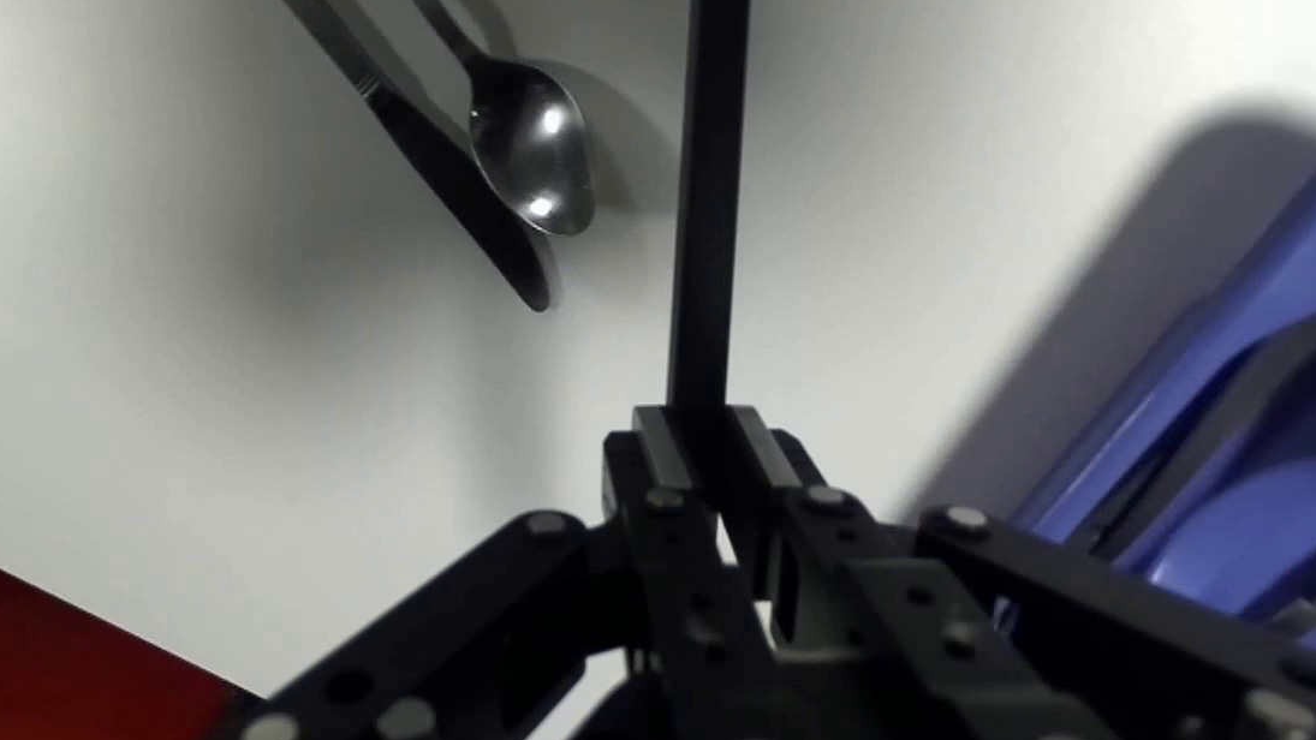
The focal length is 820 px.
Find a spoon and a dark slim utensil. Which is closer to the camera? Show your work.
Spoon: pixel (527, 143), depth ≈ 26.9 cm
Dark slim utensil: pixel (712, 181), depth ≈ 15.6 cm
Depths: 15.6 < 26.9
Closer: dark slim utensil
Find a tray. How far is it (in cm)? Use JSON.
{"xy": [1141, 419], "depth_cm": 23.6}
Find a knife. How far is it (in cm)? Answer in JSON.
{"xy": [460, 185], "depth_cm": 29.6}
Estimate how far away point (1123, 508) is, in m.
0.28
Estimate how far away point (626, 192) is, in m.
0.28
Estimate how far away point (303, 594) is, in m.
0.42
